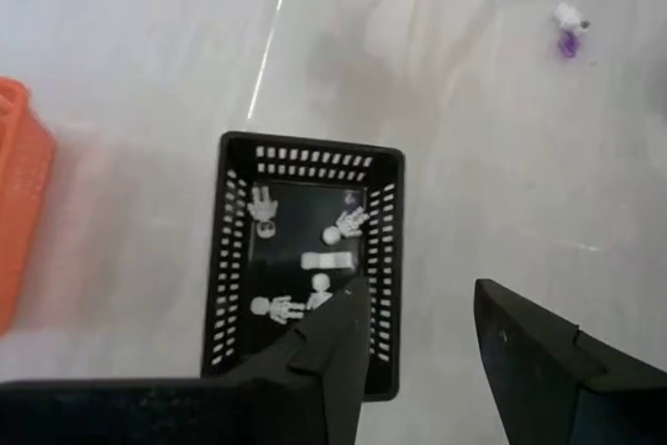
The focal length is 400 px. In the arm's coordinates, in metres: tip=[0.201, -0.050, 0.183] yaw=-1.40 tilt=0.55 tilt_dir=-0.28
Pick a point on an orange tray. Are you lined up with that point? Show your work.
Orange tray: pixel (20, 137)
Spot straight below the gripper: (335, 289)
Offset right in the image: about -0.175 m
Offset up in the image: about 0.081 m
Image right, in the arm's axes = (cos(yaw), sin(yaw)) = (cos(-1.40), sin(-1.40)) = (0.170, -0.985)
Image up, in the arm's axes = (-sin(yaw), cos(yaw)) = (0.985, 0.170)
Move = offset right * image right + offset up * image up = -0.175 * (0.170, -0.985) + 0.081 * (0.985, 0.170) = (0.050, 0.186) m
Goal = tip + move = (0.201, -0.050) + (0.050, 0.186) = (0.251, 0.136) m
Length of the move = sqrt(0.050^2 + 0.186^2) = 0.193 m
Lined up (within 0.02 m)? 0.193 >= 0.02, so no
